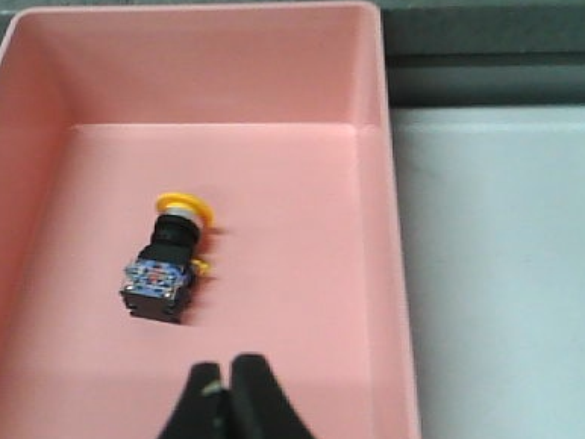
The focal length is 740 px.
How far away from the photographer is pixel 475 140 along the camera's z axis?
53.9cm

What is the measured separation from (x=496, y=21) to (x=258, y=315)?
0.796 feet

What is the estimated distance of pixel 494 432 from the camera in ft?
1.33

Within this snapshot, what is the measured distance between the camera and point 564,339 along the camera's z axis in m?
0.44

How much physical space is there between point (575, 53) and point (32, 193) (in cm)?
37.8

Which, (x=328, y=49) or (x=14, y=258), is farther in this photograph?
(x=328, y=49)

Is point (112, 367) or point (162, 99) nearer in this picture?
point (112, 367)

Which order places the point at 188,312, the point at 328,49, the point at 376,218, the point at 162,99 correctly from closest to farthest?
the point at 376,218 → the point at 188,312 → the point at 328,49 → the point at 162,99

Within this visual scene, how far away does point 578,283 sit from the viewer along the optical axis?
0.46 meters

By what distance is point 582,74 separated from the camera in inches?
21.36

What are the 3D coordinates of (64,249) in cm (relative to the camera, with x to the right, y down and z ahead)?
(-14.9, 1.9, 47.9)

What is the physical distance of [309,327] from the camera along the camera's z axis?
1.450 feet

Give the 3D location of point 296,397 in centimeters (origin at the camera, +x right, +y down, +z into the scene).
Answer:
(0.2, 9.8, 41.4)

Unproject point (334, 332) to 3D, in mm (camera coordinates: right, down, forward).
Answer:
(24, 66, 439)

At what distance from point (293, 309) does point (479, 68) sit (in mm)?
225

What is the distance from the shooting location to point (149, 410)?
0.41 metres

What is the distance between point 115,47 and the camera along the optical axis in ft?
1.63

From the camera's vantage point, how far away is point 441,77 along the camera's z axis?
54.7 centimetres

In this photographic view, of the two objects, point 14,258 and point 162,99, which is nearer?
point 14,258

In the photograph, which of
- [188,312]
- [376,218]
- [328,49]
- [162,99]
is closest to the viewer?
[376,218]

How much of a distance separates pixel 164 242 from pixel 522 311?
0.702ft

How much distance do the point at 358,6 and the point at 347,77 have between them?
5.5 cm

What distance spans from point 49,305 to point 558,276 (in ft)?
1.02
